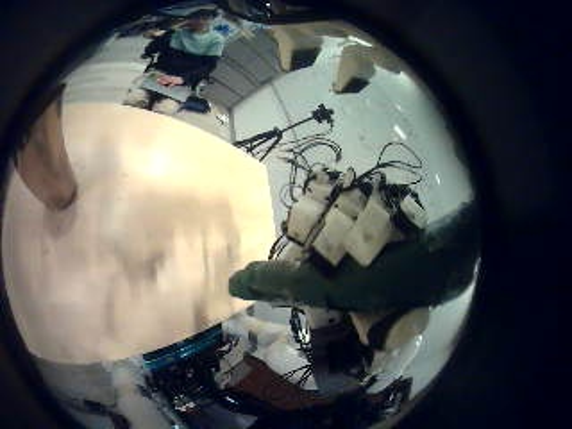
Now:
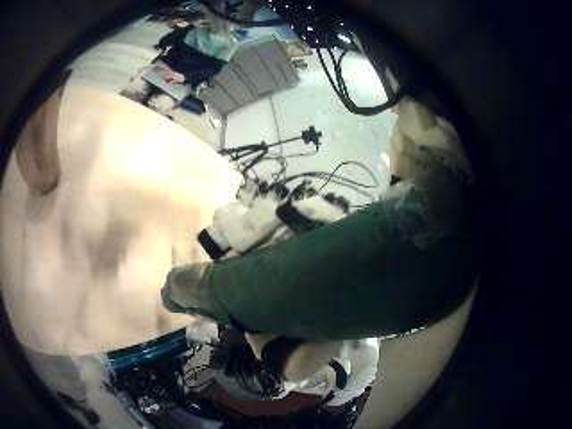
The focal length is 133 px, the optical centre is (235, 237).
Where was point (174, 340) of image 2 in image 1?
[210, 336]
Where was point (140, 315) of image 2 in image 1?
[182, 314]
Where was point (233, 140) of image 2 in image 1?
[244, 131]
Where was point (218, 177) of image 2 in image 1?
[239, 170]
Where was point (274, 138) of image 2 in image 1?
[285, 123]
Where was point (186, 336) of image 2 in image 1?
[223, 332]
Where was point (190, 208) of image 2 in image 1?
[216, 204]
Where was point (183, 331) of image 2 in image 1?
[219, 327]
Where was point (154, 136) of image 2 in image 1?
[168, 140]
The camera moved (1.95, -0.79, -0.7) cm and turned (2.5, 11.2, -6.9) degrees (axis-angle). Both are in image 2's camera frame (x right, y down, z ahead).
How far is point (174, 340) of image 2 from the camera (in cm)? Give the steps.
In image 1: (210, 336)
Lens distortion: too large to triangulate
Depth: about 41.0 cm
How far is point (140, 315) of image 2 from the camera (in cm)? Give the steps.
In image 1: (182, 314)
Lens distortion: too large to triangulate
Depth: about 29.6 cm
